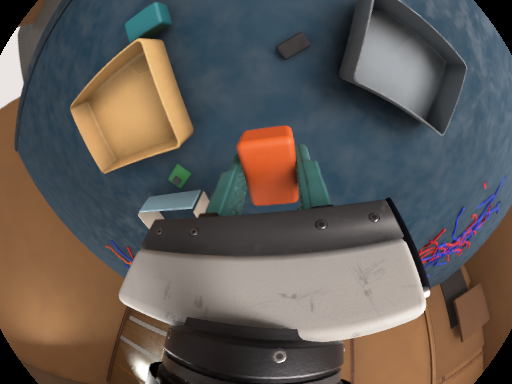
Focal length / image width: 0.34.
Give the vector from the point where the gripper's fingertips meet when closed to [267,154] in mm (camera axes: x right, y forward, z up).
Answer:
(-6, -34, -4)

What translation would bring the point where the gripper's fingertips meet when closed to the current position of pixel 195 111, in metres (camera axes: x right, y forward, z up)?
(-0.101, 0.075, 0.087)

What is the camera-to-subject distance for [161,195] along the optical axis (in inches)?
13.28

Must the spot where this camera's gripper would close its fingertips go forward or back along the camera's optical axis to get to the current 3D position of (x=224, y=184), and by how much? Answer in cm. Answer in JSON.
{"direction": "back", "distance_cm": 3.5}

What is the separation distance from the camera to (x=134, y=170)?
307 millimetres

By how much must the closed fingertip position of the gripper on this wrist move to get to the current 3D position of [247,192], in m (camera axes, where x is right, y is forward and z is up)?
(-0.029, 0.165, -0.030)

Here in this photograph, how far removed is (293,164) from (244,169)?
3.5 cm

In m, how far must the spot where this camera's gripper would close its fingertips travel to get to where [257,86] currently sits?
0.116

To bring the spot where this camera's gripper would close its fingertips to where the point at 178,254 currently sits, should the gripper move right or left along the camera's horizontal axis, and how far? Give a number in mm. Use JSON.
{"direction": "left", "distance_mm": 43}

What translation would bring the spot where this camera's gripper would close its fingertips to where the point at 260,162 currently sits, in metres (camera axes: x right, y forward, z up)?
(-0.010, -0.029, -0.009)

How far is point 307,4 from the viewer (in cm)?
11.4

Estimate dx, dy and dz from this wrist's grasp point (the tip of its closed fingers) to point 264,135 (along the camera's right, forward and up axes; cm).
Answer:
(-0.7, -3.3, 1.0)

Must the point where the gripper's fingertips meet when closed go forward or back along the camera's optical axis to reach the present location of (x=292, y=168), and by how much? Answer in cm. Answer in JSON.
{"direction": "back", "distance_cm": 2.8}

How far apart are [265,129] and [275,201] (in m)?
0.058

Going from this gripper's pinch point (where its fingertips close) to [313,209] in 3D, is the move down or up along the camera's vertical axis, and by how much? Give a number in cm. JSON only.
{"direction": "down", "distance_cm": 3.6}

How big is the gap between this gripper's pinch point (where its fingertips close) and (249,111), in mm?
109

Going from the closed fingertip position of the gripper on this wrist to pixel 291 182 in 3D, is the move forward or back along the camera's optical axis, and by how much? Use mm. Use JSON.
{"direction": "back", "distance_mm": 21}

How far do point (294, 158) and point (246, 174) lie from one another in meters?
0.037

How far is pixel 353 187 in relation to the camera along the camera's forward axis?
281mm

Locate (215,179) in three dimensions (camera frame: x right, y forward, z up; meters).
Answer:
(-0.071, 0.302, 0.022)
